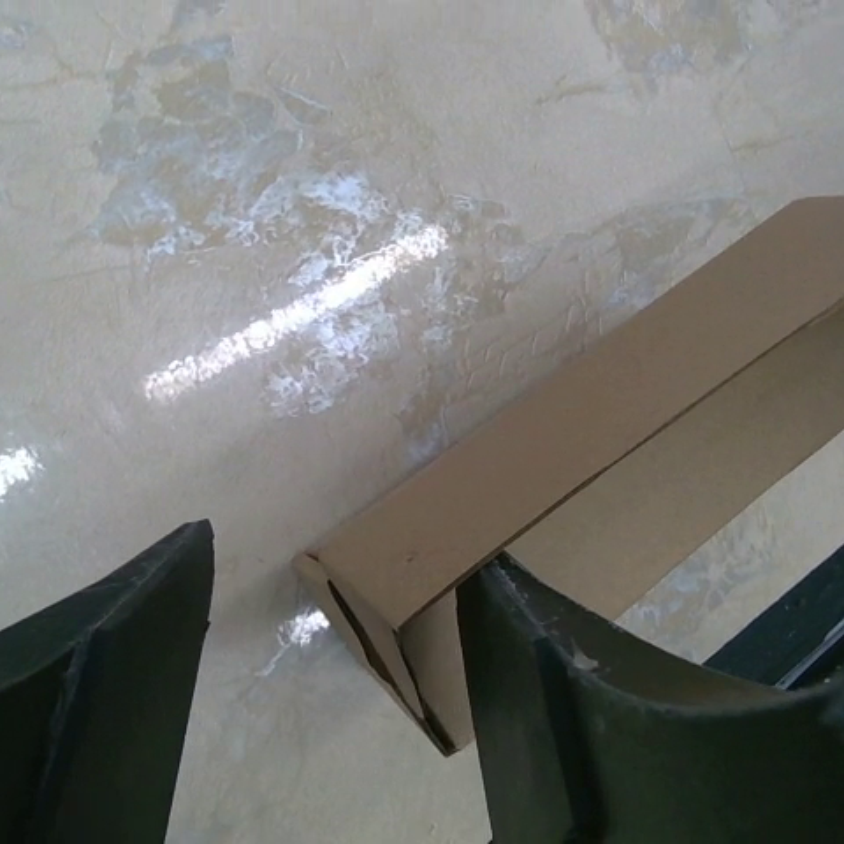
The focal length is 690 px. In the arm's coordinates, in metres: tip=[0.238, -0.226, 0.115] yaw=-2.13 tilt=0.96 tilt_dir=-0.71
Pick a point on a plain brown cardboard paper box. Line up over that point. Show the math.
Plain brown cardboard paper box: pixel (809, 364)
Going straight down, the gripper lands at: (285, 524)
Error right in the picture: about 0.138 m
Error up in the picture: about 0.047 m
Picture right, in the arm's axes = (cos(yaw), sin(yaw)) = (cos(-2.13), sin(-2.13)) = (-0.531, -0.848)
Picture up, in the arm's axes = (-sin(yaw), cos(yaw)) = (0.848, -0.531)
Move = error right * picture right + error up * picture up = 0.138 * (-0.531, -0.848) + 0.047 * (0.848, -0.531) = (-0.033, -0.142) m
Target = tip + move = (0.238, -0.226) + (-0.033, -0.142) = (0.205, -0.368) m
Distance to move = sqrt((-0.033)^2 + (-0.142)^2) = 0.146 m
Lined up before the move (within 0.02 m)? 0.146 >= 0.02, so no
